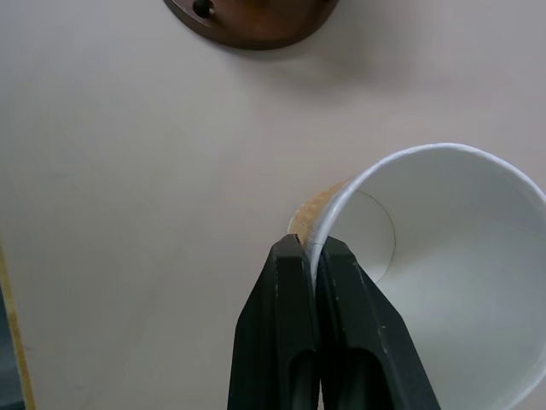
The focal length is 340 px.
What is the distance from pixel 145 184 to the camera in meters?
0.16

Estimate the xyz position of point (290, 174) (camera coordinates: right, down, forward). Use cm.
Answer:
(1.2, -1.6, 17.6)

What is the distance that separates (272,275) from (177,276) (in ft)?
0.34

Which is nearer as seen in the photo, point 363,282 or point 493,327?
point 363,282

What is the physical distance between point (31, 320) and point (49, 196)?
58 mm

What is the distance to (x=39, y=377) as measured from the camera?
0.15 meters

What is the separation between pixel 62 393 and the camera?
153 millimetres

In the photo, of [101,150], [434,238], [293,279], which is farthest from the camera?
[101,150]

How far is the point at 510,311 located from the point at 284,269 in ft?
0.23

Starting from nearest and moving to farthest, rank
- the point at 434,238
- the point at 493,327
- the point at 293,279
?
the point at 293,279, the point at 493,327, the point at 434,238

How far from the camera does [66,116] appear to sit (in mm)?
158

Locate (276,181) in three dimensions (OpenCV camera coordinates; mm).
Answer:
(5, -12, 174)

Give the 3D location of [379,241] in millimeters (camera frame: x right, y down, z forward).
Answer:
(51, 16, 153)

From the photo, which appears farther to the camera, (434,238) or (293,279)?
(434,238)

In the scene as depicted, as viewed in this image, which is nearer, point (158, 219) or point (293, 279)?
point (293, 279)

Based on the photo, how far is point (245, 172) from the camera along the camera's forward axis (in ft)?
0.56

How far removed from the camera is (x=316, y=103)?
7.11 inches

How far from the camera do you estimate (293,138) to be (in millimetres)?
177

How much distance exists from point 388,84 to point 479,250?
116mm

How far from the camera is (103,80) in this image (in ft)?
0.53

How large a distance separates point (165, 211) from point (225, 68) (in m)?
0.08

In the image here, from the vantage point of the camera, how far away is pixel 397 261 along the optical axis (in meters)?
0.15

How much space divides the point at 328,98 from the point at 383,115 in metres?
0.03
